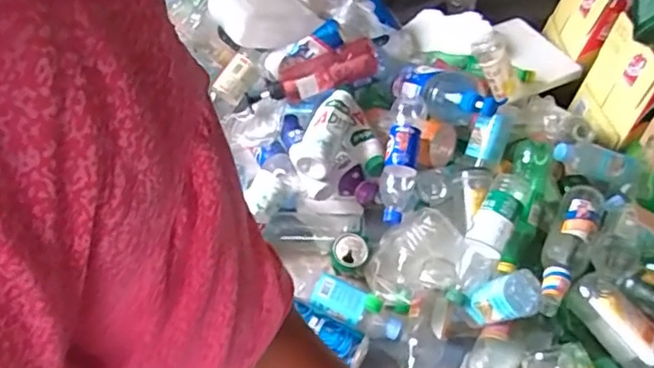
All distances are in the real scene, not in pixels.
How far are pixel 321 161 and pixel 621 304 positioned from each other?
48.6cm

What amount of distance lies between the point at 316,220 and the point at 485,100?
361mm

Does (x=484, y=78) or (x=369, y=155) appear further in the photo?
(x=484, y=78)

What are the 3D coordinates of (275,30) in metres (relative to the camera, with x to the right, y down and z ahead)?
(-0.103, -0.303, 1.142)

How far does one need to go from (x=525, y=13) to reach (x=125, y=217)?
148.9 centimetres

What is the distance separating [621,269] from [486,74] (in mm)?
504

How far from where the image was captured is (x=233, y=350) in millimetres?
319

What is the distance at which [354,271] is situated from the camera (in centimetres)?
93.6

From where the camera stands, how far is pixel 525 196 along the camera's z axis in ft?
3.11

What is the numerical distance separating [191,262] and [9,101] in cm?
12.1

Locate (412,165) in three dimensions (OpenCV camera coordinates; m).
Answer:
(0.145, -0.031, 0.974)

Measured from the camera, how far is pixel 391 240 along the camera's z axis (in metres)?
0.95

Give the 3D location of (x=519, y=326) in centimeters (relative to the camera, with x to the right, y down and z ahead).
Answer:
(30.4, 22.5, 91.2)

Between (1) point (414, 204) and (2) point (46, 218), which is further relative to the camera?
(1) point (414, 204)

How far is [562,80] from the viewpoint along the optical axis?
129.5 centimetres

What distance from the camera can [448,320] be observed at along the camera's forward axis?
94.4 cm

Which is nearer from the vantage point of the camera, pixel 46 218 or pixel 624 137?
pixel 46 218

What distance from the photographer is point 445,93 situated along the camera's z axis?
1048mm

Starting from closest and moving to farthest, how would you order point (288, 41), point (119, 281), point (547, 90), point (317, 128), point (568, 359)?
point (119, 281)
point (568, 359)
point (317, 128)
point (288, 41)
point (547, 90)

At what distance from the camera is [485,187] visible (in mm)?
978

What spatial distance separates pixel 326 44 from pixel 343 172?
254 millimetres

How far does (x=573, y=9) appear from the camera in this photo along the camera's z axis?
1.36 meters

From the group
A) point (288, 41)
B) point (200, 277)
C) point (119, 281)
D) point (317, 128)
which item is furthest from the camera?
point (288, 41)
